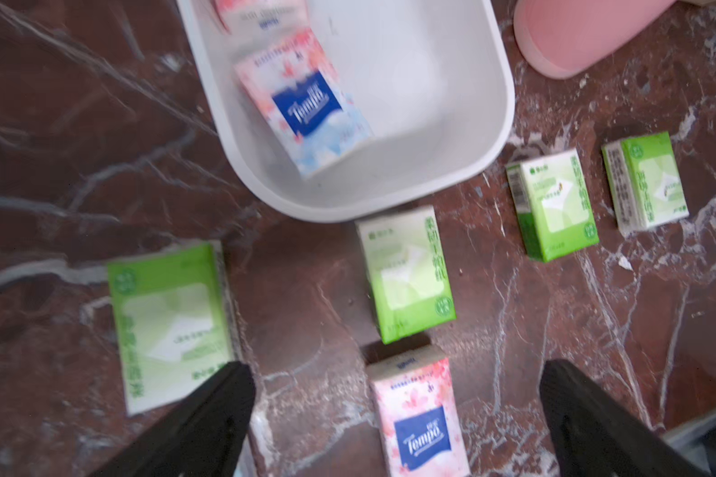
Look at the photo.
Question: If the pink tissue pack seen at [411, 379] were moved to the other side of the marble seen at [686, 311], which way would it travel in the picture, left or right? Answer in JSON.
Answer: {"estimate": "right"}

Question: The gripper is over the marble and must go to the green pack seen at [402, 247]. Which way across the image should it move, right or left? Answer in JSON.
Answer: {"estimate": "left"}

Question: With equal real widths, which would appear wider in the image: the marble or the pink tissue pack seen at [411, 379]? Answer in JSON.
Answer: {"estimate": "the pink tissue pack"}

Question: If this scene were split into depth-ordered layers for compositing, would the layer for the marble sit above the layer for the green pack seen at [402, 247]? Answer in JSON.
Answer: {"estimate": "no"}

